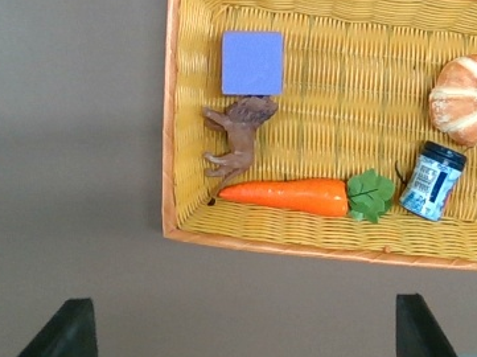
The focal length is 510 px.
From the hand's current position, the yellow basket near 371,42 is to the right.
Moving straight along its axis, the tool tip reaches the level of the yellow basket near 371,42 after 41.8 cm.
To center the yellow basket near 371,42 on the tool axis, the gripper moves 11.5 cm right and 9.4 cm up.
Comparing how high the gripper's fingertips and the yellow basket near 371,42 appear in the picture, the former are lower.
